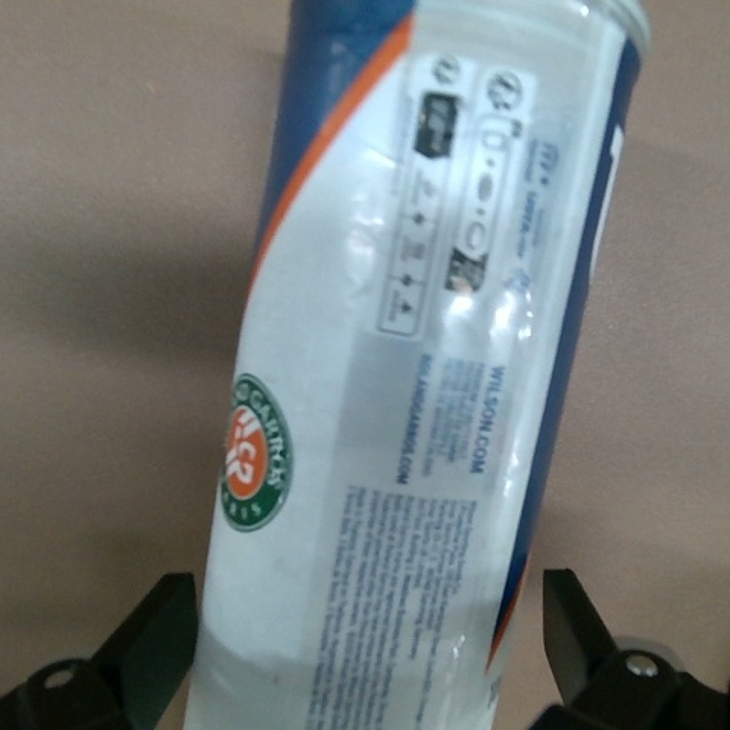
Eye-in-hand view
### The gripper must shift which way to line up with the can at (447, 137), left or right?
right

